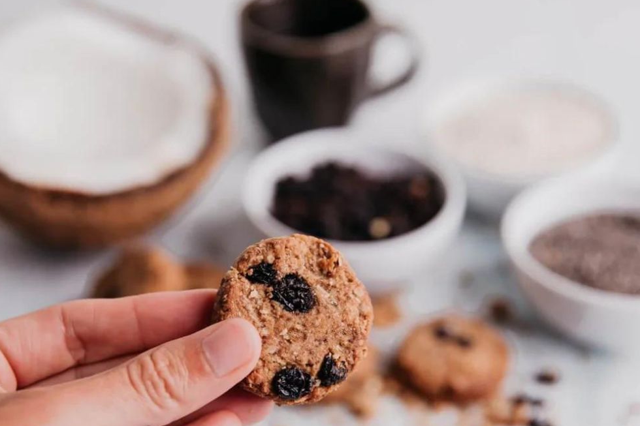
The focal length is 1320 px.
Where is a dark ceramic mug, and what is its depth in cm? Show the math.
Position in the image: (313, 57)
Endpoints: (246, 64), (416, 45)
Size in the image = √((416 - 246)² + (64 - 45)²) = 171 px
Actual size ≈ 8.8 cm
Distance from the camera = focal length · actual size / size in the image = 1320 · 8.8 / 171 = 67.9 cm
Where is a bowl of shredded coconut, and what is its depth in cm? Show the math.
Position in the image: (519, 136)
Endpoints: (428, 143), (618, 128)
Size in the image = √((618 - 428)² + (143 - 128)²) = 191 px
Actual size ≈ 9.7 cm
Distance from the camera = focal length · actual size / size in the image = 1320 · 9.7 / 191 = 67.0 cm
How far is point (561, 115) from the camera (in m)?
0.684
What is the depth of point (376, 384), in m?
0.581
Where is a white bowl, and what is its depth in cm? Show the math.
Position in the image: (368, 158)
Endpoints: (255, 158), (448, 247)
Size in the image = √((448 - 255)² + (247 - 158)²) = 213 px
Actual size ≈ 9.9 cm
Distance from the camera = focal length · actual size / size in the image = 1320 · 9.9 / 213 = 61.4 cm
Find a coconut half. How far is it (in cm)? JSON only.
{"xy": [85, 125], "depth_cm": 63.8}
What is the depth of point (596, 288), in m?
0.576
